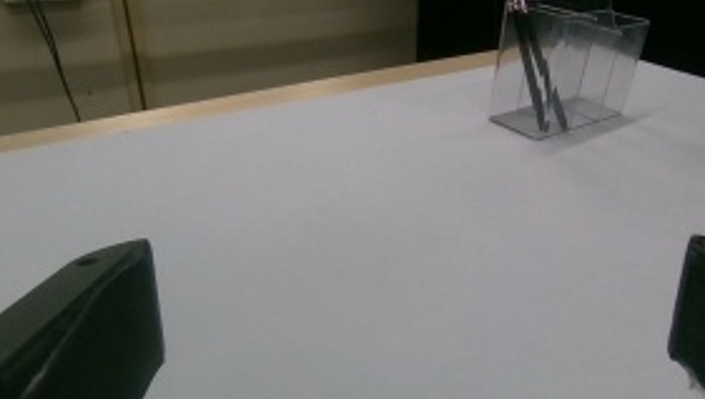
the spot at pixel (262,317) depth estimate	25.9 cm
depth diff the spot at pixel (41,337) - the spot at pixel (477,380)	-16.7 cm
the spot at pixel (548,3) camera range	46.6 cm
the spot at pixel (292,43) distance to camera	168.3 cm
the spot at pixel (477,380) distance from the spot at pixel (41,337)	19.9 cm
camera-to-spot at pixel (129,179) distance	37.3 cm
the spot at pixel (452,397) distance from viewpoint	21.9 cm
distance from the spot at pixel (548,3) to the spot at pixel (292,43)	130.2 cm
